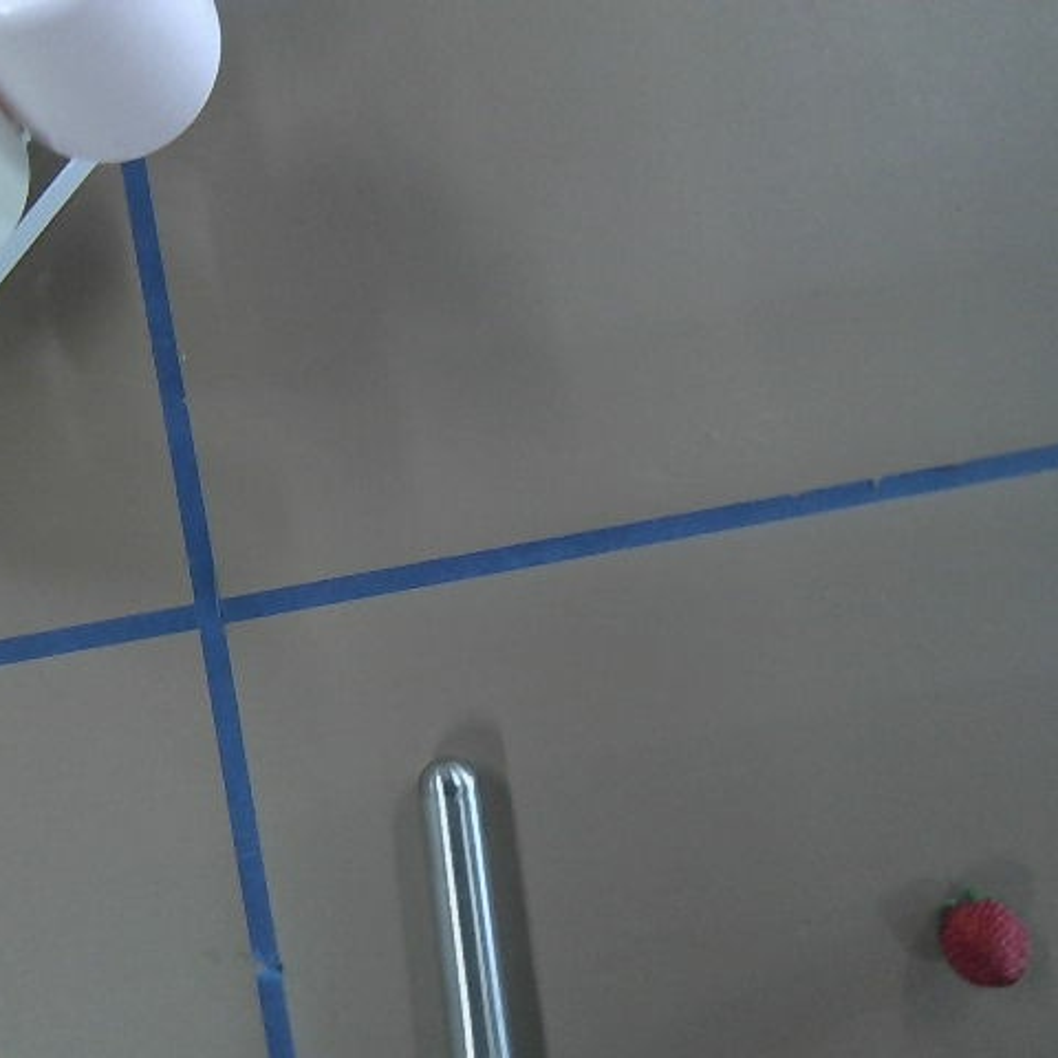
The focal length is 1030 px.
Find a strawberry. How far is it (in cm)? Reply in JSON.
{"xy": [986, 946], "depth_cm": 38.6}
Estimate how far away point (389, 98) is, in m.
0.414
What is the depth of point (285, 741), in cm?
39.7
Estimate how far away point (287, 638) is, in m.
0.399
